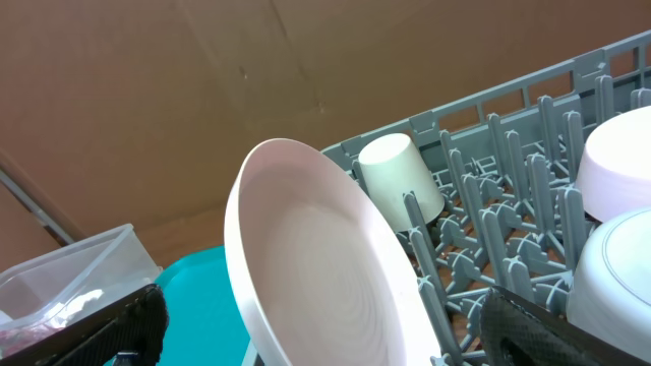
where's the teal tray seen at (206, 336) from the tool tip, lateral vertical and depth -> 13.6 cm to the left, 25.1 cm down and 20.1 cm forward
Give the lateral move that would center the gripper on the white cup seen at (397, 173). -> 7.0 cm to the right
how much further does the gripper need to advance to be level with the white cup seen at (397, 173) -> 22.1 cm
From the fingertips, how far forward (along the gripper axis) is the bowl seen at (321, 275)? -> 9.3 cm
